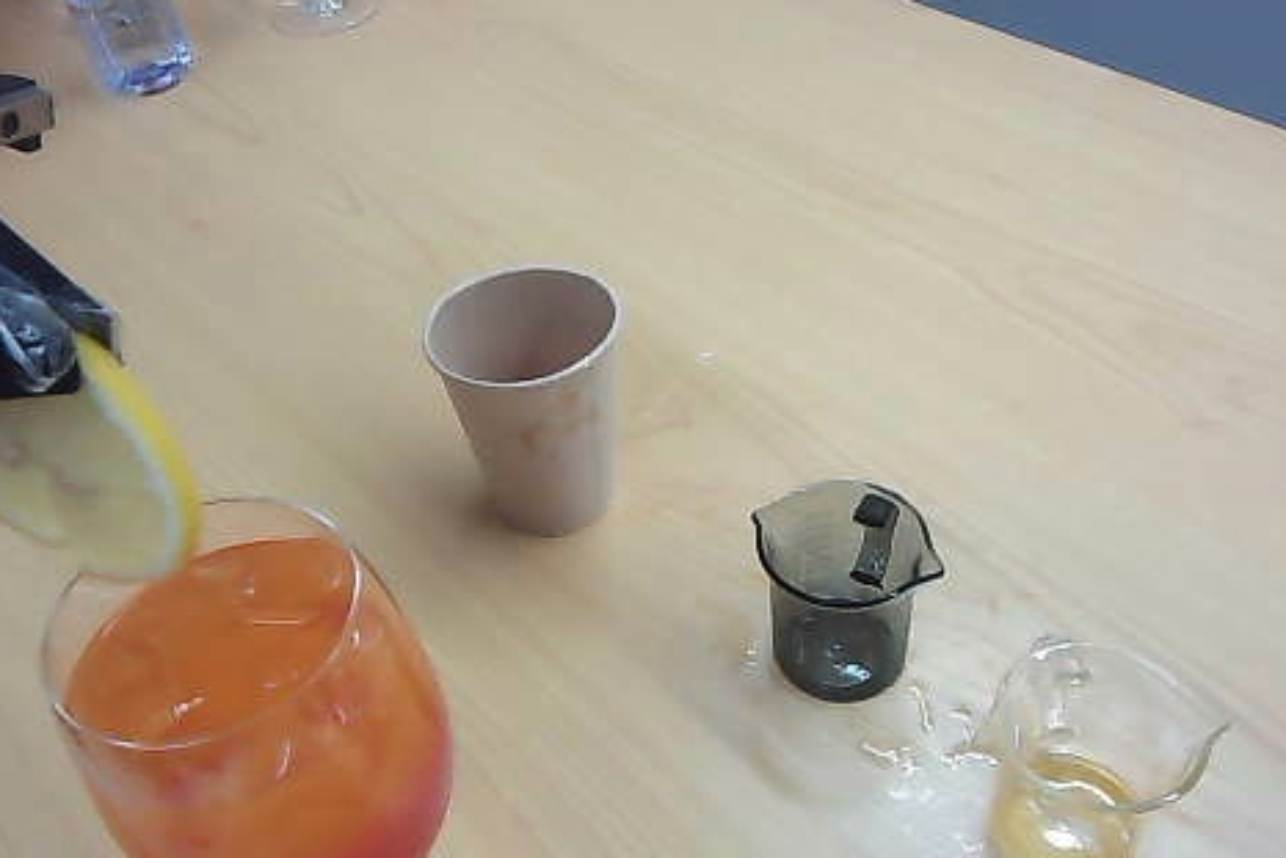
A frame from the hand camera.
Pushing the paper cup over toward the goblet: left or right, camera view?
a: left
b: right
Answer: a
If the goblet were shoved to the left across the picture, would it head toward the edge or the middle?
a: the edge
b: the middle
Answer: a
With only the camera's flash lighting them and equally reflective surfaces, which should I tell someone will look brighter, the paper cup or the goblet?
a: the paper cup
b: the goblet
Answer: b
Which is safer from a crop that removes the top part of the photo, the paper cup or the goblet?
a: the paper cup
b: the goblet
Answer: b
